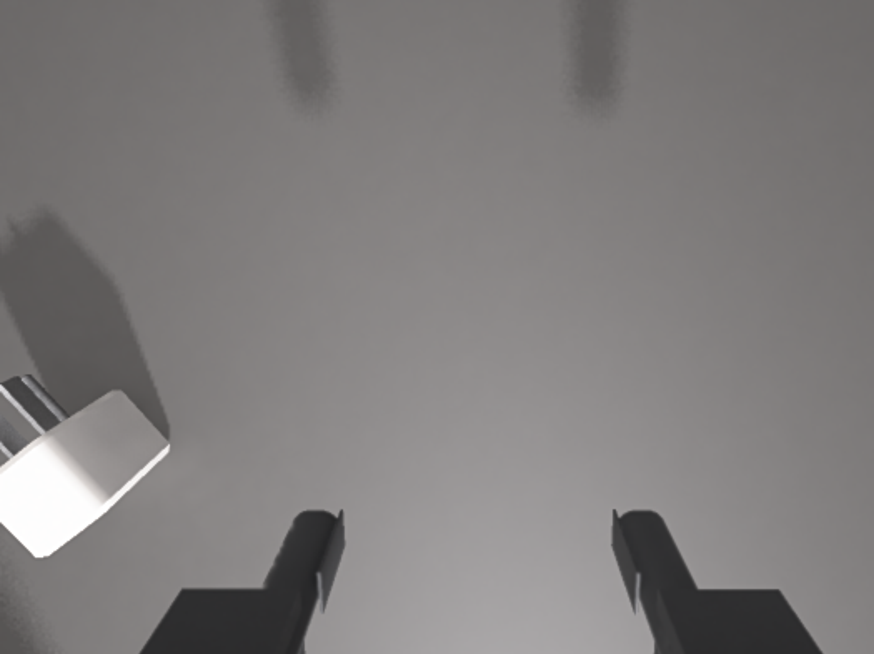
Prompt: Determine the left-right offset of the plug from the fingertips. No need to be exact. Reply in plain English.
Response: The sideways correction needed to align the end effector with the plug is 0.11 metres left.

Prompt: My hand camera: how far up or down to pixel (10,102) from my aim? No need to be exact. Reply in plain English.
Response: Viewed through the wrist-mounted camera, pixel (10,102) is displaced vertically from the gripper's boresight by 0.10 metres up.

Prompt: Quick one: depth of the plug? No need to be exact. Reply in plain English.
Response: Relative to the camera, the plug sits at a depth of 0.16 metres.

